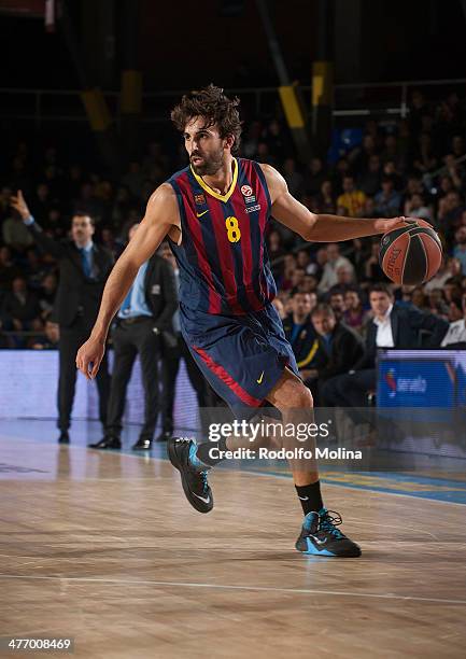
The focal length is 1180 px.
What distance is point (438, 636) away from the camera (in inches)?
146

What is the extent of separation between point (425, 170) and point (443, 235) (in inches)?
116

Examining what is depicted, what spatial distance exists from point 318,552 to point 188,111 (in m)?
2.10

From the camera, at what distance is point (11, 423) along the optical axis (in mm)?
13703

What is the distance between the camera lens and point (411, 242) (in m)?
5.43

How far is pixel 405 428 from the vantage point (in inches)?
394

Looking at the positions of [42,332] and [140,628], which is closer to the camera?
[140,628]

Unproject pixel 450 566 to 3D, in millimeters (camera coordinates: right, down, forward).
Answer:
(925, 1010, 5027)

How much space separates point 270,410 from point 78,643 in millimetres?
6802

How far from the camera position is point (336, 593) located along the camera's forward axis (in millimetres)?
4383

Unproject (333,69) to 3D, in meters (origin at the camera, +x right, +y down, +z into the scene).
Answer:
(1.71, -4.45, 20.22)

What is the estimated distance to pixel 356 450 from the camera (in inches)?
392

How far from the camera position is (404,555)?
17.4 feet

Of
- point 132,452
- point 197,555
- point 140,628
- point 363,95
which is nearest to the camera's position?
point 140,628

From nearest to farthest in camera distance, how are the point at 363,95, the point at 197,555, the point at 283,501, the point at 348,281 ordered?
the point at 197,555
the point at 283,501
the point at 348,281
the point at 363,95

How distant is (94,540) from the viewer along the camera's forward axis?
18.6ft

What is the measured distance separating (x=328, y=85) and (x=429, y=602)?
1667 centimetres

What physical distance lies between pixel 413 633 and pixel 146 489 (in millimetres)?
4145

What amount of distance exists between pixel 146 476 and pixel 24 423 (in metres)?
5.45

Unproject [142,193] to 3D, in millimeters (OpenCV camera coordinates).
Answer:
(-1556, -2343, 20328)

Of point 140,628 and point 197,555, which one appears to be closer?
point 140,628

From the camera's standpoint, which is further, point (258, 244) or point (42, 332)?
point (42, 332)

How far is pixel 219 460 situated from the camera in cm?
576
